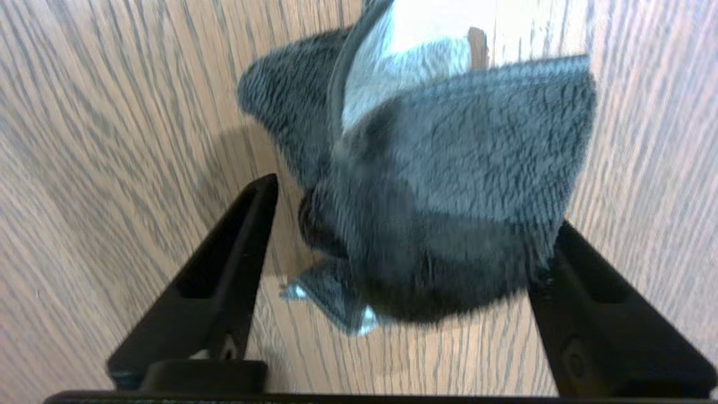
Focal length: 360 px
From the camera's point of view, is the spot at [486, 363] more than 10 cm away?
yes
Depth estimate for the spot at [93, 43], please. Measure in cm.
14.4 cm
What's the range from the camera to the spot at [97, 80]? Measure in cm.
15.0 cm
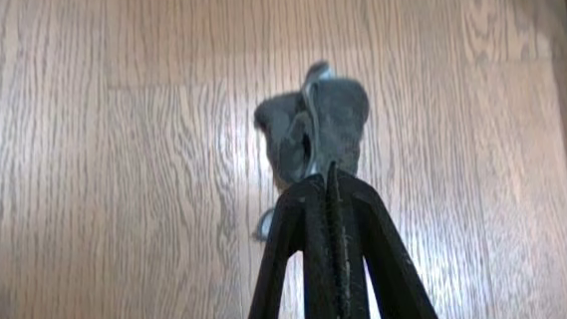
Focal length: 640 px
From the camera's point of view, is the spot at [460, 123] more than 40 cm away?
yes
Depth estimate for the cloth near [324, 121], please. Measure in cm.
61.6 cm
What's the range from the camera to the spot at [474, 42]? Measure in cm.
70.9 cm
